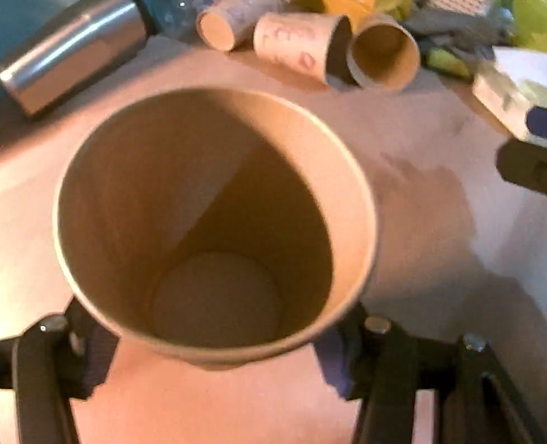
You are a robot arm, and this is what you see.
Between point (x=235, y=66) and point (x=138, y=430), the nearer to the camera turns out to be point (x=138, y=430).
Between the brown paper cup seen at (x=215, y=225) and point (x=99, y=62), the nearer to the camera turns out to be the brown paper cup seen at (x=215, y=225).
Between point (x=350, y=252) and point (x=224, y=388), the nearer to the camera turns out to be point (x=350, y=252).
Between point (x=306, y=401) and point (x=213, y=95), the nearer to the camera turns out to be point (x=213, y=95).
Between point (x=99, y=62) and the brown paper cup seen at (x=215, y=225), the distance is 264 mm.
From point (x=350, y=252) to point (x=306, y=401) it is 125 mm.
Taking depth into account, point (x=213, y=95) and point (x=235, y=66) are 275 mm apart.
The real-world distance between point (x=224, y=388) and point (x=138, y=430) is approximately 51 mm.
